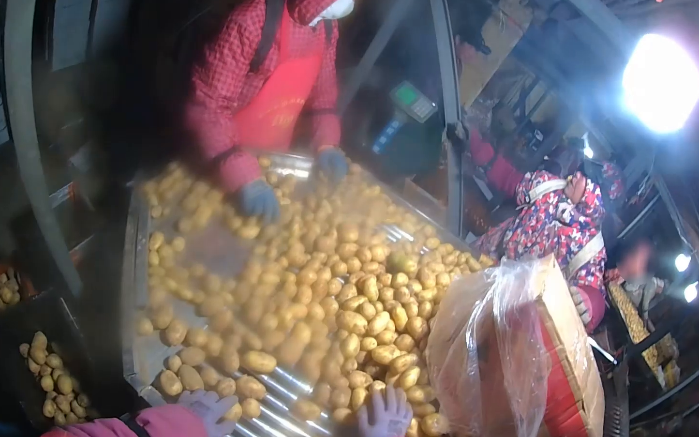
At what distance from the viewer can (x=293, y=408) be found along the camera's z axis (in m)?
0.49

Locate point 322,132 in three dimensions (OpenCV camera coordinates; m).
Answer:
(-0.092, -0.295, 0.995)

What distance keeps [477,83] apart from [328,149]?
160.8cm

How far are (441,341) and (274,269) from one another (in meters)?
0.41

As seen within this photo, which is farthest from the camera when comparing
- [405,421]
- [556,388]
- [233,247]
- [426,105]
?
[426,105]

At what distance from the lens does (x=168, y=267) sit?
0.55m

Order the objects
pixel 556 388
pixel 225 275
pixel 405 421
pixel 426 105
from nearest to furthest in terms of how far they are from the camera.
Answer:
pixel 556 388, pixel 405 421, pixel 225 275, pixel 426 105

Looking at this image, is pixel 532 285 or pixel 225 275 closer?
pixel 532 285

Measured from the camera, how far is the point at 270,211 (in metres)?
0.76

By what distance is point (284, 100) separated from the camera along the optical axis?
2.722 ft

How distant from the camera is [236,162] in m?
0.72

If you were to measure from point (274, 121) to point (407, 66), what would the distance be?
0.98m

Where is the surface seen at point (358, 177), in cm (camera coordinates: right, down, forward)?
(3.2, -14.6, 106.0)

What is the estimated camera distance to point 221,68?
607 mm

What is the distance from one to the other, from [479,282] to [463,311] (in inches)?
3.22

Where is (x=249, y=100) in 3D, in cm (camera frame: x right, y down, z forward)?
(-27.8, -32.6, 74.9)

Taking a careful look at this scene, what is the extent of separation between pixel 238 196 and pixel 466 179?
7.693 ft

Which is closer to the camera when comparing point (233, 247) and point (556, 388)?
point (556, 388)

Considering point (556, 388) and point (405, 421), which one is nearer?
point (556, 388)

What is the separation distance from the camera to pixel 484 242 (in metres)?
1.21

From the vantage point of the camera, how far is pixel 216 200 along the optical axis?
72.4 centimetres

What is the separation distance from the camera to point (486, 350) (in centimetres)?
45.8

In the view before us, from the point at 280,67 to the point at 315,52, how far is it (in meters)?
0.14
